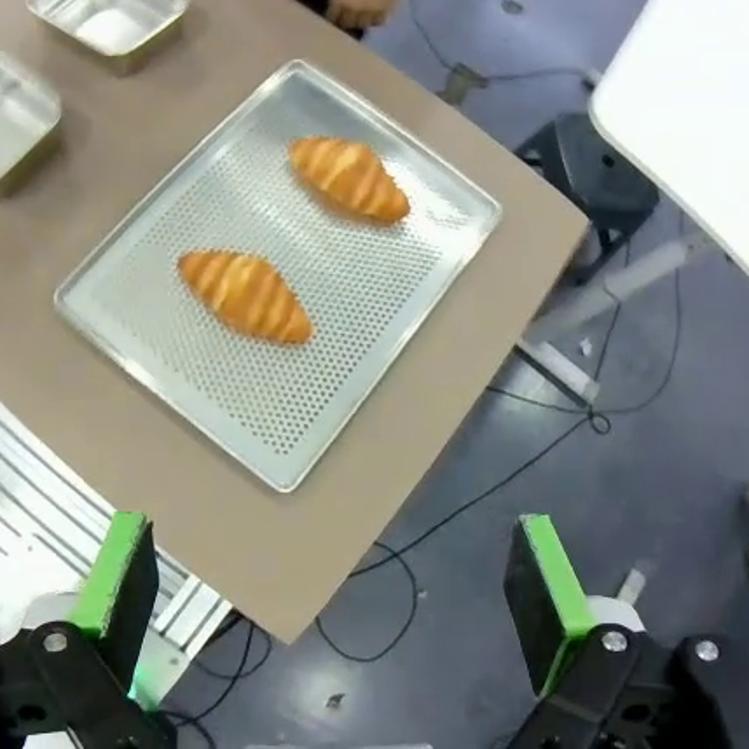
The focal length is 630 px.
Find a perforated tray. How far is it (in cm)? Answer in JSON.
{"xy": [267, 400], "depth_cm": 61.7}
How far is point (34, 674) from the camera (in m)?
0.082
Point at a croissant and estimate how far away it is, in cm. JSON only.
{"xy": [243, 290], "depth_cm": 59.2}
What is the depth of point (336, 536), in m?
0.598
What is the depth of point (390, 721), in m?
1.362
